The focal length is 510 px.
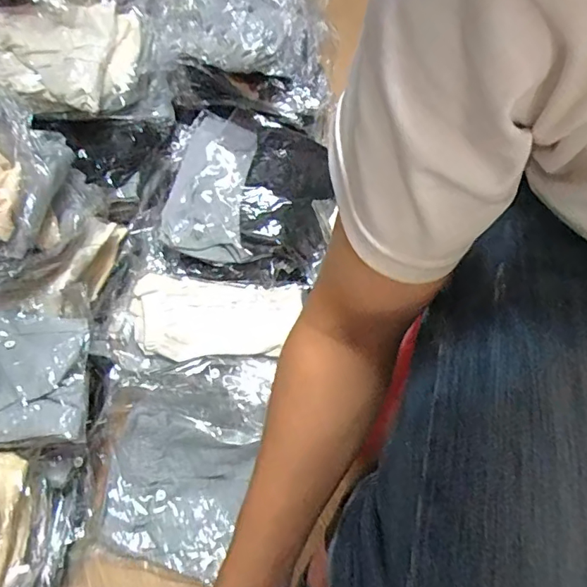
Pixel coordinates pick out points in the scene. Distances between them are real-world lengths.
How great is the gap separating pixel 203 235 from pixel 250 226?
73 mm

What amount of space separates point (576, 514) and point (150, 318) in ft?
1.919

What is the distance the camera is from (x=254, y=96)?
85.5 centimetres

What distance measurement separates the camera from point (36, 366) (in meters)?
0.603

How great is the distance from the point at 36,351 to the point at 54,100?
41.8 centimetres

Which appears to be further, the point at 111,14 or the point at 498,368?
the point at 111,14

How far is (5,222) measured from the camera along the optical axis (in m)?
0.562

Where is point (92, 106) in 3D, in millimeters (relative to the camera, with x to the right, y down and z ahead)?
(-315, -294, 783)

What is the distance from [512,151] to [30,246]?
21.84 inches

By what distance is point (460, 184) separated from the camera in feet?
0.829

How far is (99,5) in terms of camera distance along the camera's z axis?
840 millimetres

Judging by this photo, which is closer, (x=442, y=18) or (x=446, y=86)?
(x=442, y=18)

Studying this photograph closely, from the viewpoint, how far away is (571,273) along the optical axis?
0.323 m

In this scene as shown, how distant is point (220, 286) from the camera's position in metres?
0.765

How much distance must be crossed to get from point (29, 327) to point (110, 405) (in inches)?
6.61

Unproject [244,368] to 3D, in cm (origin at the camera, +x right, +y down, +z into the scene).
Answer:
(-7.0, 10.5, 71.7)

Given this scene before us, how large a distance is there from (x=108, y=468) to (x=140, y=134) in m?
0.528

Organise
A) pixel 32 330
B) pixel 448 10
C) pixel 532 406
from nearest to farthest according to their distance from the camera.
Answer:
pixel 448 10 < pixel 532 406 < pixel 32 330

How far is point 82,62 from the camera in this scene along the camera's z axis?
0.776 metres

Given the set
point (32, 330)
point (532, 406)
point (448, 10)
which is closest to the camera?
point (448, 10)

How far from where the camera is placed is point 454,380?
0.993 feet

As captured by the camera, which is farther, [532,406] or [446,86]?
[532,406]

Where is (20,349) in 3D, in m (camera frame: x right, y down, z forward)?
(-0.336, 0.068, 0.617)
